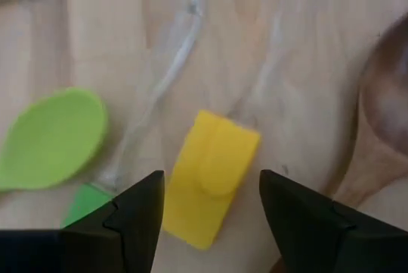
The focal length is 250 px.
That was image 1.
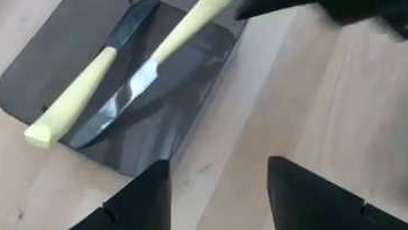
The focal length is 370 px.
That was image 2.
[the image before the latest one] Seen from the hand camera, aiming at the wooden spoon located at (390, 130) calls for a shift up.
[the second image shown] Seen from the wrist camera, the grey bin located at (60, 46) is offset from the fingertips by 4 inches left.
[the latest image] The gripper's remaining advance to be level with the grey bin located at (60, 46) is 8 inches.
